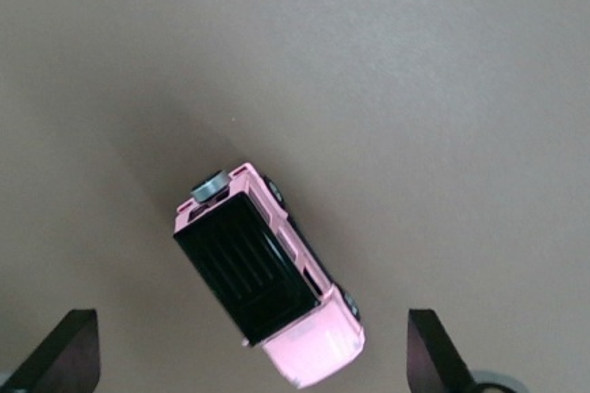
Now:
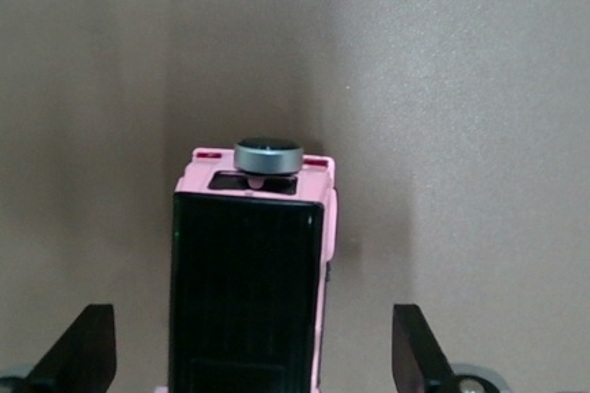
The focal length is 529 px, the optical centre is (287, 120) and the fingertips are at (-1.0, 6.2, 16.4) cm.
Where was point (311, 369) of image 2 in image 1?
[308, 270]
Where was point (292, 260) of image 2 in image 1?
[249, 226]
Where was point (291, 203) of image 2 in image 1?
[228, 199]
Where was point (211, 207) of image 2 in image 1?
[194, 229]
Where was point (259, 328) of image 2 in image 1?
[259, 269]
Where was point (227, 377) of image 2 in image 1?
[263, 304]
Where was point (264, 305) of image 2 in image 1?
[253, 257]
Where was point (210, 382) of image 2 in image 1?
[257, 314]
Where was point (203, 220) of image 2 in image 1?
[195, 238]
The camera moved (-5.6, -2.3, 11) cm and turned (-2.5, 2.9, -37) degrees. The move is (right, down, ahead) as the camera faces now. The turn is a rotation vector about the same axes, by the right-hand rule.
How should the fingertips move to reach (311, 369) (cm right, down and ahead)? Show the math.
In image 1: (308, 270)
Lens distortion: small
Without the rotation = (308, 270) rotated by (2.5, -2.9, 37) degrees = (196, 222)
Disparity in y = 222 − 369 = -147 px
Pixels from centre = 222 − 120 = 102 px
Depth = (focal length × move down − pixels from centre × move ahead) / disparity = (529 × (-2.3) − 102 × 11) / (-147) = (-1216.7 − 1122) / (-147) = -2338.7 / (-147) = 15.9 cm
Right of the camera = (x − centre x) × depth / focal length = (311 − 287) × 15.9 / 529 = 0.7 cm
Down from the camera = (y − centre y) × depth / focal length = (369 − 120) × 15.9 / 529 = 7.5 cm
From the fingertips = (right, down, depth) − fingertips = (0.7, 7.5, 15.9) − (-1.0, 6.2, 16.4) = (1.7, 1.3, -0.5) cm
Between the fingers? maybe
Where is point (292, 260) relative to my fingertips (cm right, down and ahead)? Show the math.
In image 1: (249, 226)
Lens distortion: small
Without the rotation = (249, 226) rotated by (2.5, -2.9, 37) degrees = (175, 152)
Disparity in x = 175 − 292 = -117 px
Pixels from centre = 175 − 287 = -112 px
Depth = (focal length × move right − pixels from centre × move ahead) / disparity = (529 × (-5.6) − (-112) × 11) / (-117) = (-2962.4 − (-1232)) / (-117) = -1730.4 / (-117) = 14.8 cm
Right of the camera = (x − centre x) × depth / focal length = (292 − 287) × 14.8 / 529 = 0.1 cm
Down from the camera = (y − centre y) × depth / focal length = (260 − 120) × 14.8 / 529 = 3.9 cm
From the fingertips = (right, down, depth) − fingertips = (0.1, 3.9, 14.8) − (-1.0, 6.2, 16.4) = (1.1, -2.3, -1.6) cm
Between the fingers? no
